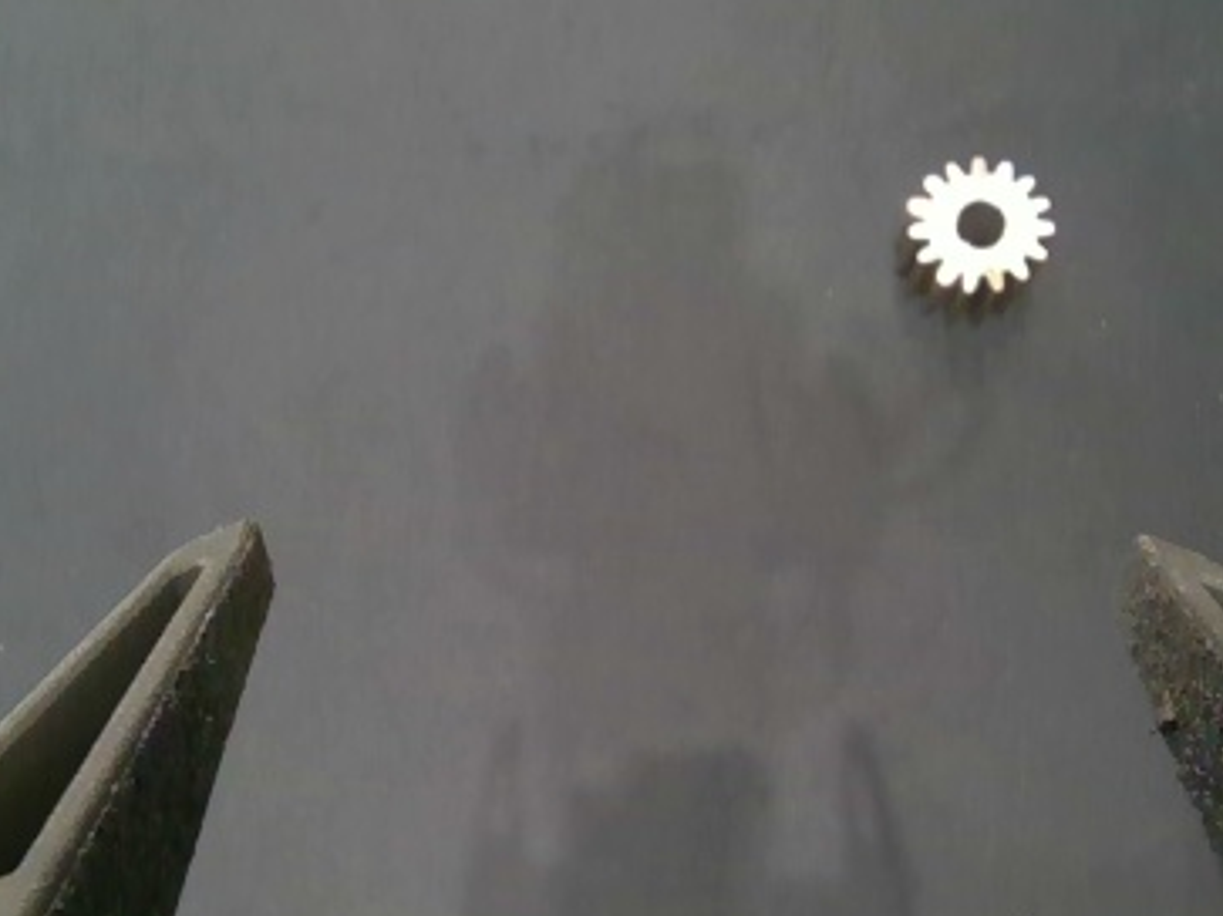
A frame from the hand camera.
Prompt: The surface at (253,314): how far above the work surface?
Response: approximately 0.0 centimetres

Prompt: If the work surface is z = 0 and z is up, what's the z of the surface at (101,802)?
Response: approximately 26.6 centimetres

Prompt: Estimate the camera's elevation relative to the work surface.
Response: approximately 34.6 centimetres

